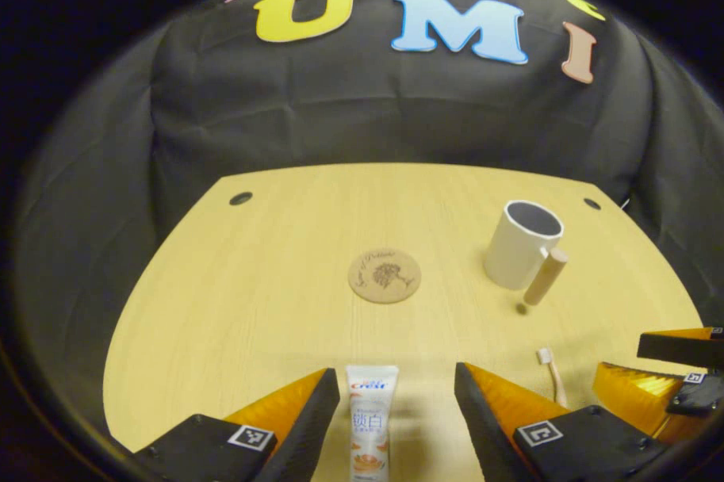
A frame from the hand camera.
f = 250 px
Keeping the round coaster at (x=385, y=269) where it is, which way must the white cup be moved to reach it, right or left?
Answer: left
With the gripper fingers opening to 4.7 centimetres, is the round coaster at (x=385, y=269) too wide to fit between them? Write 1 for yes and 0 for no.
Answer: 1
